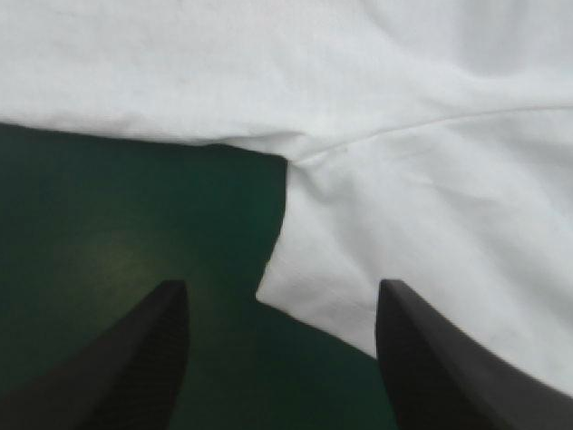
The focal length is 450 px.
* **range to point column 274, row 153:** 16cm
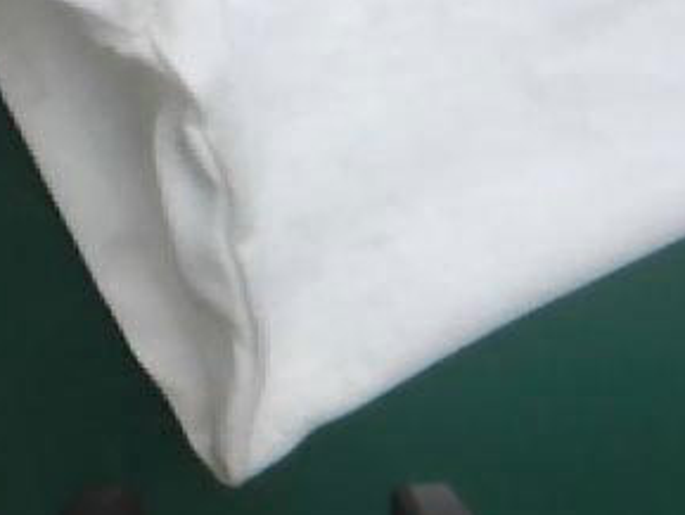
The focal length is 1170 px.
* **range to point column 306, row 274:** 19cm
